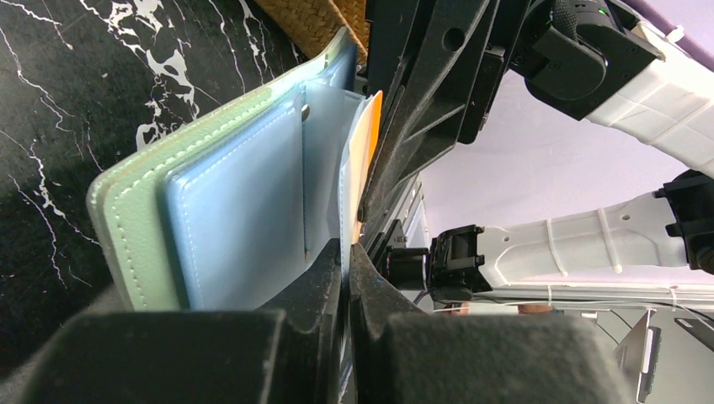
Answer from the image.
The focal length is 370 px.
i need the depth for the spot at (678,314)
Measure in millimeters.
696mm
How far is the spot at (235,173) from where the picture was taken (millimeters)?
106mm
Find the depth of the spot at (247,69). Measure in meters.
0.283m
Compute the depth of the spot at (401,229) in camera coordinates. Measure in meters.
0.626m
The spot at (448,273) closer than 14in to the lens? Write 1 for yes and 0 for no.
0
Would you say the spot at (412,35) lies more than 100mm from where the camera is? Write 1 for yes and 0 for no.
1
